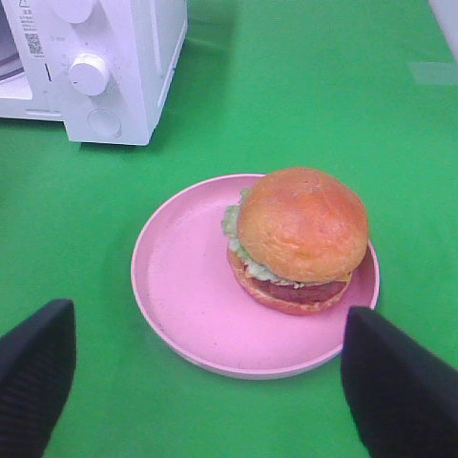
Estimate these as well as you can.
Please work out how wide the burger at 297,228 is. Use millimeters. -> 116 millimeters.
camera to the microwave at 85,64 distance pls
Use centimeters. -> 44.3 centimeters.
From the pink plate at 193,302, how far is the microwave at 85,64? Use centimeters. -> 24.0 centimeters.
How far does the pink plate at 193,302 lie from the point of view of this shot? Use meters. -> 0.412 meters.
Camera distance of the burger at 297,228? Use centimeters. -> 34.7 centimeters.
